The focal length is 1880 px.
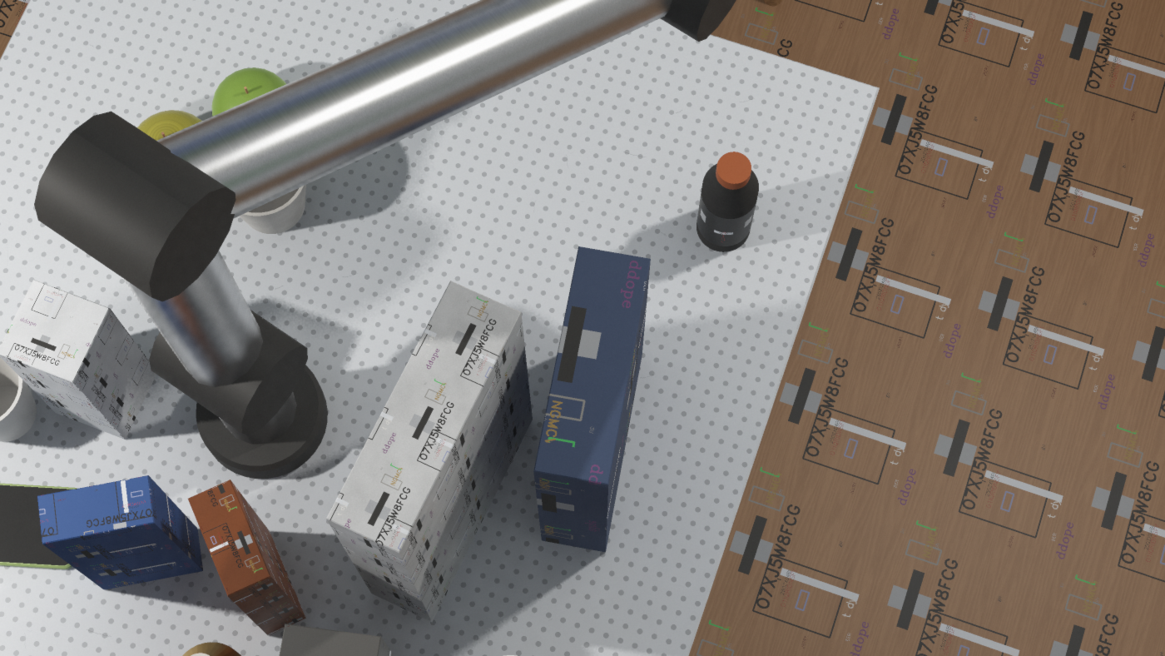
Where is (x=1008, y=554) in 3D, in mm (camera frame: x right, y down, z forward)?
(546, 291, 2411)

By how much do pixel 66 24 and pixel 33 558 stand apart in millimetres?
524

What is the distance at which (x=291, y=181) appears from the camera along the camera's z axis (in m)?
1.25

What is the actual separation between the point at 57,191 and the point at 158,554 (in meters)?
0.47

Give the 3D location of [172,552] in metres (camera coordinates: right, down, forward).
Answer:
(-0.341, 0.187, 1.565)

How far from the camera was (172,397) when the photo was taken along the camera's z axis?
1.70 meters

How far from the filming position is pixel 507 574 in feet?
5.41

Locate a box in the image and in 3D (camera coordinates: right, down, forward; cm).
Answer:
(437, 453), at (-10.6, 9.1, 137.4)

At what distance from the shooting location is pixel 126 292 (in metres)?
1.73

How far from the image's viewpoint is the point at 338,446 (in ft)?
5.53

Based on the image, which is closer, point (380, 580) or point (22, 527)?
point (380, 580)

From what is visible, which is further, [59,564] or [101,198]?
[59,564]

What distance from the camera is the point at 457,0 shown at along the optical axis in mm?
1826

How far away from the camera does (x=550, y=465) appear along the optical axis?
55.89 inches

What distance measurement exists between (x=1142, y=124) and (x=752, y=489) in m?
0.76

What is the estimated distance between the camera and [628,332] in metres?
1.45

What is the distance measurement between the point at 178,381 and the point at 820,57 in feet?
4.50
